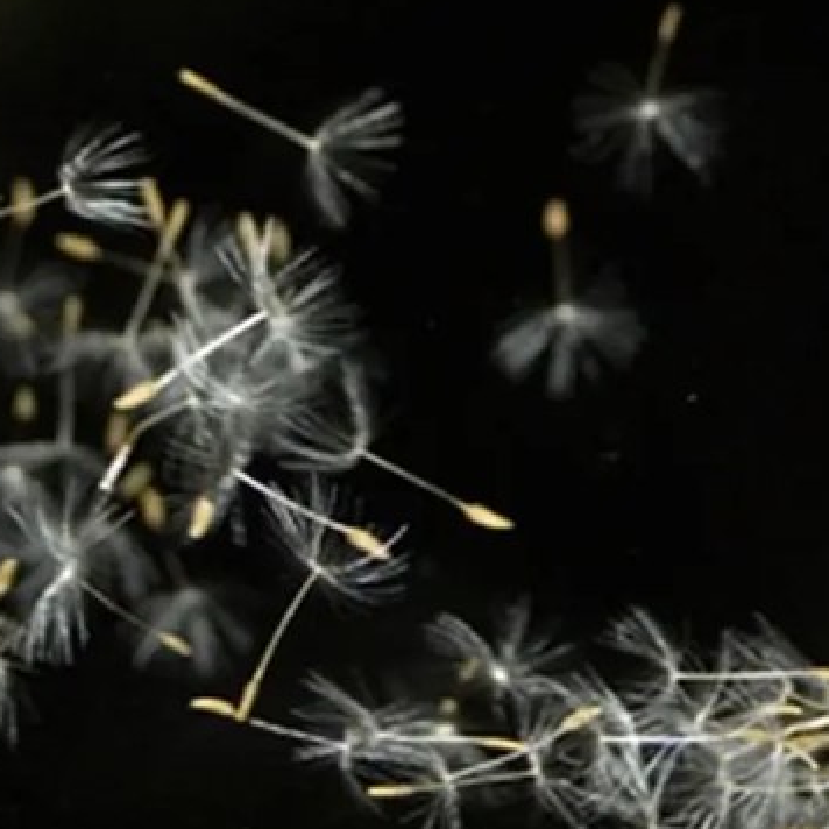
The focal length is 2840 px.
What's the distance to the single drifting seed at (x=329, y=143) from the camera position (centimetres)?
18.1 cm

